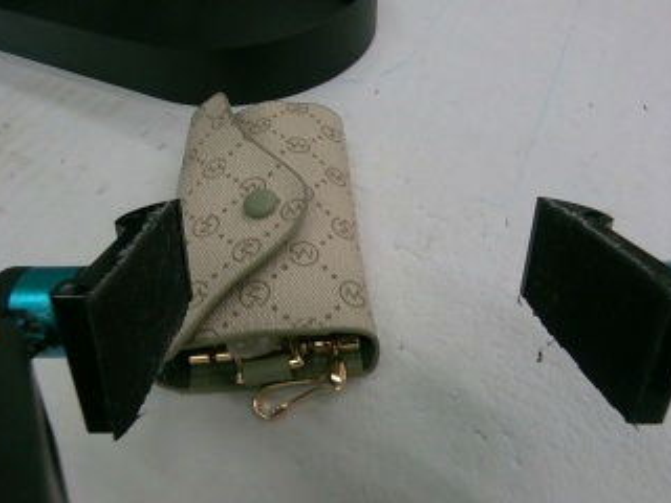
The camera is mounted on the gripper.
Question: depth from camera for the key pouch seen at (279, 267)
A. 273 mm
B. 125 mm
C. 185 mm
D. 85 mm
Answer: B. 125 mm

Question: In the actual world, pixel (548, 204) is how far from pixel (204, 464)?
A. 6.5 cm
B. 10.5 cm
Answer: B. 10.5 cm

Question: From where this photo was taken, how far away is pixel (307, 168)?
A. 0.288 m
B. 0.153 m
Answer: B. 0.153 m

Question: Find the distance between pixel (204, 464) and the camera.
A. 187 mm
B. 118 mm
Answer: B. 118 mm

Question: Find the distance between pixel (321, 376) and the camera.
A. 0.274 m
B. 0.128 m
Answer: B. 0.128 m

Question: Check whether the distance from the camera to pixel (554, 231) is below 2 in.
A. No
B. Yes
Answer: A. No

